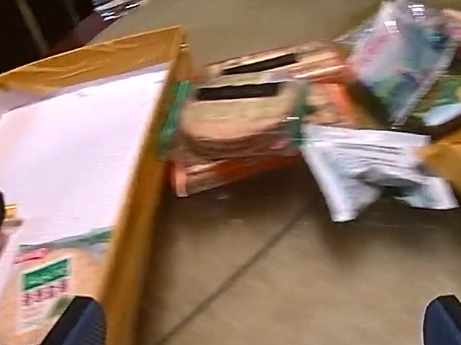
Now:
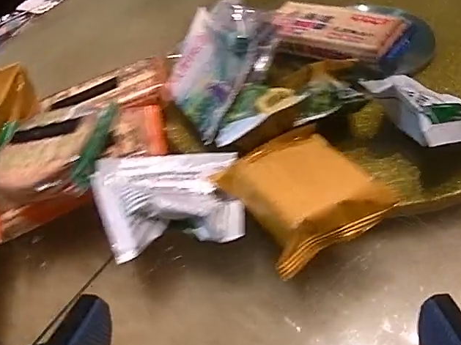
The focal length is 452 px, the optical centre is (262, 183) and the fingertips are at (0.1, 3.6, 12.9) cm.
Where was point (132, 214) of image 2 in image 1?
[349, 177]
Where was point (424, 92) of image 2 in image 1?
out of view
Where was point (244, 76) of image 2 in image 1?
[442, 68]
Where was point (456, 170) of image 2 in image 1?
out of view
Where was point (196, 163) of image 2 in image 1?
[394, 140]
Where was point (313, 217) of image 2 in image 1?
out of view
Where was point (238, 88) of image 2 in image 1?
[435, 78]
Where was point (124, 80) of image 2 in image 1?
[304, 57]
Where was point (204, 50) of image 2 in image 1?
[393, 39]
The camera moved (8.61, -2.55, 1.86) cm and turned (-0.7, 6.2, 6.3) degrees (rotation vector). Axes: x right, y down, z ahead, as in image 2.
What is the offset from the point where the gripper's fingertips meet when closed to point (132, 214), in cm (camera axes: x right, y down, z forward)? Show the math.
In image 1: (349, 177)
Lens distortion: small
Corrected for the turn = (349, 177) rotated by (0.7, -6.2, -6.3) degrees = (298, 165)
Parallax in x = 298 - 132 = 166 px
Pixels from centre = 298 - 262 = 36 px
Depth = (focal length × move right - pixels from centre × move ahead) / parallax = (452 × 8.61 - 36 × 1.86) / 166 = (3891.72 - 66.96) / 166 = 3824.76 / 166 = 23.0 cm
Right of the camera ≈ -6.8 cm
Down from the camera ≈ 1.6 cm
From the fingertips = (right, down, depth) - fingertips = (-6.8, 1.6, 23.0) - (0.1, 3.6, 12.9) = (-6.9, -2.0, 10.1) cm
Between the fingers? no
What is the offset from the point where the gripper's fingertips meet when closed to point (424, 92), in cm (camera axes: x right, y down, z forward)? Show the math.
In image 1: out of view, so can't triangulate
Estimated depth ≈ 26.4 cm
Right of the camera ≈ 10.1 cm
Down from the camera ≈ -5.7 cm
From the fingertips = (right, down, depth) - fingertips = (10.1, -5.7, 26.4) - (0.1, 3.6, 12.9) = (10.0, -9.3, 13.5) cm
Between the fingers? no
